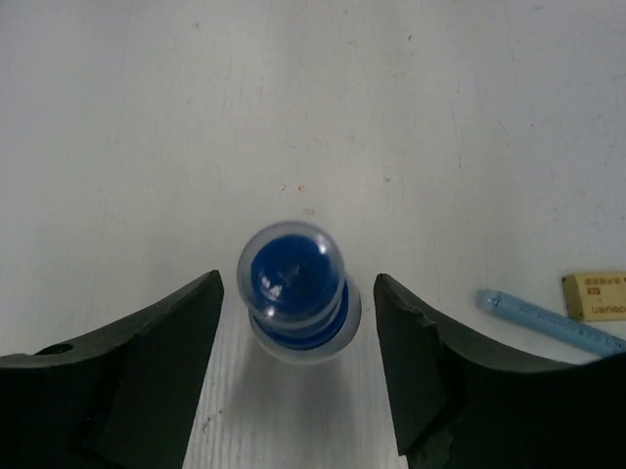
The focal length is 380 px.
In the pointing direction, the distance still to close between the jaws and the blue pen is 0.7 cm.
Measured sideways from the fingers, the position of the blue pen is 9.2 cm to the right.
